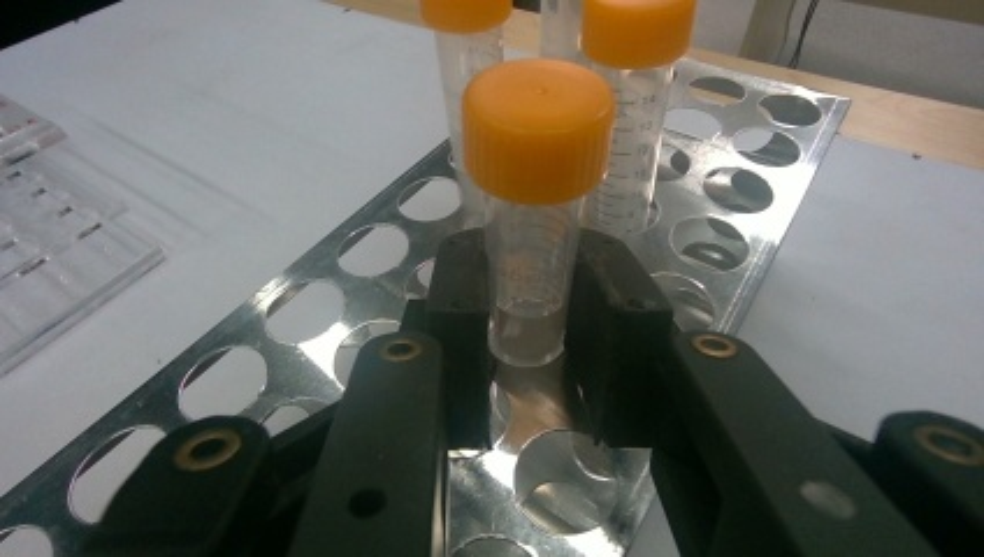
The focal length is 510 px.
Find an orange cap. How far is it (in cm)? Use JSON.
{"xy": [634, 29], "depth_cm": 9.2}
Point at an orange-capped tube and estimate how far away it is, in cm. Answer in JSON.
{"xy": [537, 112], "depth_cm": 6.0}
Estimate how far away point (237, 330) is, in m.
0.12
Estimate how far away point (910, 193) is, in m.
0.24
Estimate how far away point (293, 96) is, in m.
0.33
